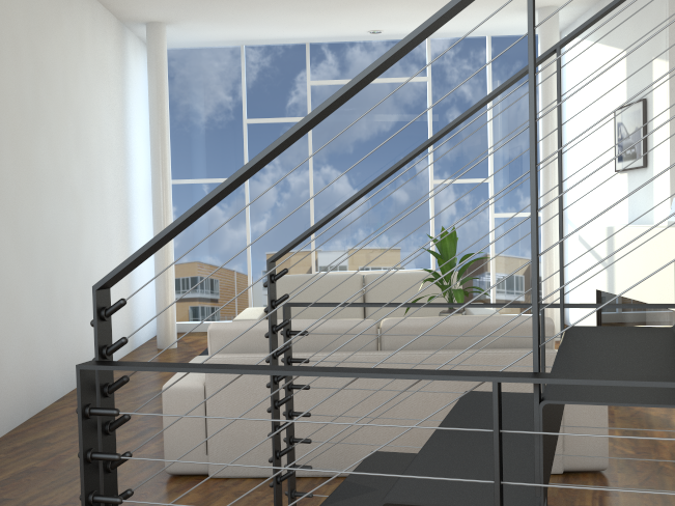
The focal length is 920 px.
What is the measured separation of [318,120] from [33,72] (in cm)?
358

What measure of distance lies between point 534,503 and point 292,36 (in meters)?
6.40

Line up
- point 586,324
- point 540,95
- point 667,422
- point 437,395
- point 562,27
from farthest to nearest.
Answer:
point 562,27, point 540,95, point 586,324, point 667,422, point 437,395

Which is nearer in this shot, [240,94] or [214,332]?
[214,332]

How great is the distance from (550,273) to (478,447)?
5.17 m

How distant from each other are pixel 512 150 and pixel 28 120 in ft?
14.5

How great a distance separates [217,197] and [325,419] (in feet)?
6.36

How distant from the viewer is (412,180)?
25.5 ft

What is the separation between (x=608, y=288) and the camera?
216 inches

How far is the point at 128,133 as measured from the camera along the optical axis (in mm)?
6755

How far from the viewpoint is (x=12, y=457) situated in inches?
145

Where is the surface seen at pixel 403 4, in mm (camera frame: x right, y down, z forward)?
(458, -1725, 6437)

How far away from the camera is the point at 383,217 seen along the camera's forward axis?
7794mm

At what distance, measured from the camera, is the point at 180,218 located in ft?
4.97

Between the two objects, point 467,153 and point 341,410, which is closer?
point 341,410

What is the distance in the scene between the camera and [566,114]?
7550 mm

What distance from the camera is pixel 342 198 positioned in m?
7.78

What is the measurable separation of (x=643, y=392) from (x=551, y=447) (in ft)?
0.73

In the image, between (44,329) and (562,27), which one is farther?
(562,27)

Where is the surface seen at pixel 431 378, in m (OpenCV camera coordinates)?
(0.14, 0.18, 1.35)

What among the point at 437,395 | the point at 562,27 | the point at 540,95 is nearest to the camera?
the point at 437,395

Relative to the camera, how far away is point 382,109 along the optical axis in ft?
25.5

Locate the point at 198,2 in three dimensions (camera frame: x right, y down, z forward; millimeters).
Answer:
(-931, -1677, 6129)
